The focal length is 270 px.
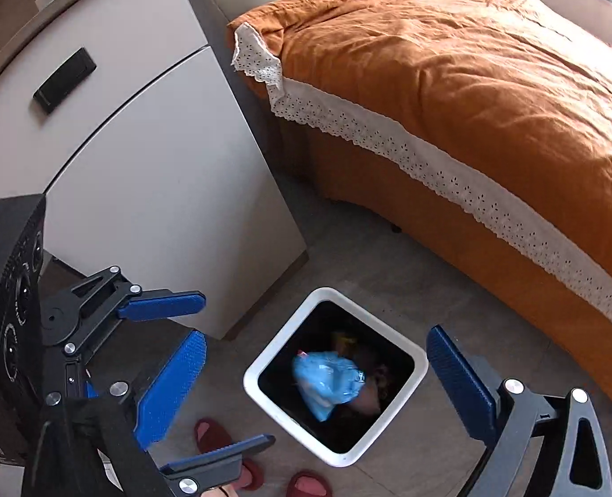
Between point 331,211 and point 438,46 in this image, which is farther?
point 331,211

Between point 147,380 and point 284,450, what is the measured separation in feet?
2.126

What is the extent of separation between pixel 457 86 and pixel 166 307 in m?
0.406

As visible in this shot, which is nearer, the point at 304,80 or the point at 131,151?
the point at 131,151

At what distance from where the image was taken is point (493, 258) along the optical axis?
1.317 feet

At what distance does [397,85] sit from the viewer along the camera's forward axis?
0.320 meters

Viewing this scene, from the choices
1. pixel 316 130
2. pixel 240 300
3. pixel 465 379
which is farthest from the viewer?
pixel 240 300

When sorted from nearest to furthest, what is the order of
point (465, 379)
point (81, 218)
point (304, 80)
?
1. point (465, 379)
2. point (81, 218)
3. point (304, 80)

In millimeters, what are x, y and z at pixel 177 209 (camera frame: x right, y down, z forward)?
(-189, -58, 368)

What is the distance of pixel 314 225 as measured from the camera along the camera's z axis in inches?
32.53

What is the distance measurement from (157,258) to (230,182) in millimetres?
167

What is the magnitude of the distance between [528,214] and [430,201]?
186mm

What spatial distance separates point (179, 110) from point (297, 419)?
18.06 inches

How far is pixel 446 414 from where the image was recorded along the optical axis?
487 mm

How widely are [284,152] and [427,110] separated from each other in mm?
510

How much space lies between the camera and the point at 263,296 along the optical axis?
690 millimetres

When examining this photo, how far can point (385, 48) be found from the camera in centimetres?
32.6

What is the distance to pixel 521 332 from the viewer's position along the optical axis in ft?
1.688

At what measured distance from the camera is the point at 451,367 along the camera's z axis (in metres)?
0.081

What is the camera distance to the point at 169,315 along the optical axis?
162 mm

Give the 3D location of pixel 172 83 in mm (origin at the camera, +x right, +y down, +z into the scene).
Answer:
(-162, -198, 256)

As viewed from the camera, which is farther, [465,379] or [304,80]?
[304,80]

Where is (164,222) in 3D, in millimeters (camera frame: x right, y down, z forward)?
(-207, -39, 361)
